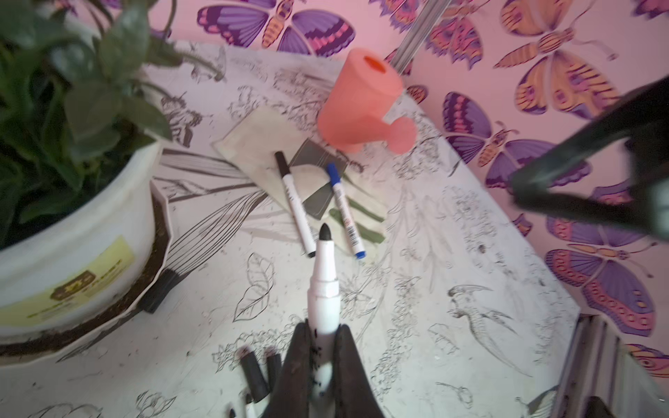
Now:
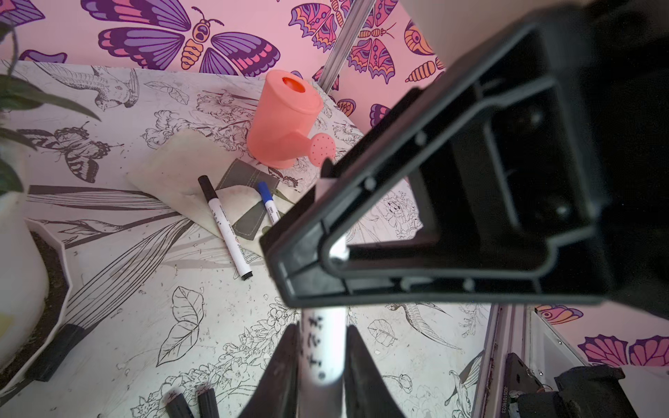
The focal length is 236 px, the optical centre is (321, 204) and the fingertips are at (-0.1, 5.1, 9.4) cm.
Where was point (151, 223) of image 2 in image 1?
[233, 190]
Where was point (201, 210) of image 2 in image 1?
[276, 184]
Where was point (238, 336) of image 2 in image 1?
[302, 310]
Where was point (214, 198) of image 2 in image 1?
[288, 173]
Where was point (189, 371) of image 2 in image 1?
[260, 333]
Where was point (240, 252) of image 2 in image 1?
[308, 229]
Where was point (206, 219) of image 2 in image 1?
[280, 193]
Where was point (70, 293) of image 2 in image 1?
[171, 242]
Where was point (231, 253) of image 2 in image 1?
[300, 230]
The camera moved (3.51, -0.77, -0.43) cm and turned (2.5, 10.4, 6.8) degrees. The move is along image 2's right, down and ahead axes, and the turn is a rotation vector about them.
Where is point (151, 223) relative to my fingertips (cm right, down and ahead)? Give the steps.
Match in image 1: (233, 190)
Lens distortion: small
Corrected for the turn = (233, 190) rotated by (-2.5, -10.4, -6.8) degrees = (180, 214)
Shift in x = 180 - 151 = 29 px
Pixels from centre = 180 - 321 = -141 px
Depth = (focal length × move right - pixels from centre × move ahead) / shift = (236 × 3.51 - (-141) × (-0.43)) / 29 = (828.36 - 60.63) / 29 = 767.73 / 29 = 26.5 cm
Right of the camera = (x - centre x) × depth / focal length = (151 - 321) × 26.5 / 236 = -19.1 cm
Down from the camera = (y - centre y) × depth / focal length = (223 - 204) × 26.5 / 236 = 2.1 cm
Offset = (right, down, depth) - fingertips = (-19.1, 2.1, 26.5) - (-0.1, 5.1, 9.4) = (-19.0, -3.0, 17.1) cm
If I closed now, would that point be between the fingertips? no
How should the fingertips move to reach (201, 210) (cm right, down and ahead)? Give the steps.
Match in image 1: (276, 184)
Lens distortion: small
Corrected for the turn = (276, 184) rotated by (-2.5, -10.4, -6.8) degrees = (228, 202)
Shift in x = 228 - 201 = 27 px
Pixels from centre = 228 - 321 = -93 px
Depth = (focal length × move right - pixels from centre × move ahead) / shift = (236 × 3.51 - (-93) × (-0.43)) / 27 = (828.36 - 39.99) / 27 = 788.37 / 27 = 29.2 cm
Right of the camera = (x - centre x) × depth / focal length = (201 - 321) × 29.2 / 236 = -14.8 cm
Down from the camera = (y - centre y) × depth / focal length = (210 - 204) × 29.2 / 236 = 0.7 cm
Offset = (right, down, depth) - fingertips = (-14.8, 0.7, 29.2) - (-0.1, 5.1, 9.4) = (-14.7, -4.4, 19.8) cm
If I closed now, would that point be between the fingertips? no
